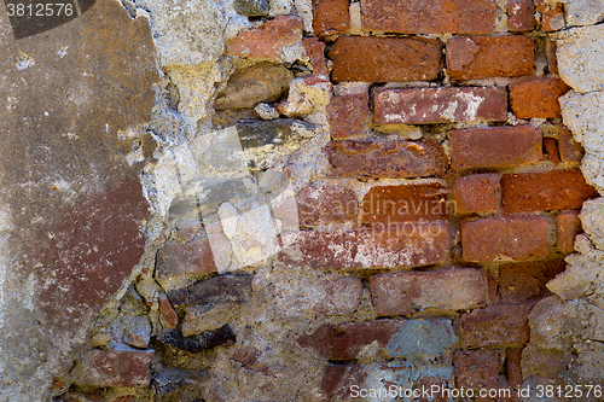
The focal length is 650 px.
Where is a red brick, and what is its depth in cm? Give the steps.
Pixel: (371, 246)
Endpoints: (285, 250), (448, 243)
Apparent span = √((448 − 285)² + (250 − 243)²) = 163 px
Physical span ≈ 23.0 cm
Depth = focal length × physical span / apparent span = 650 × 23.0 / 163 = 91.7 cm
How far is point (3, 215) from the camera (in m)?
0.81
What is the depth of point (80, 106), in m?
0.83
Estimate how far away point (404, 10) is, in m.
0.90
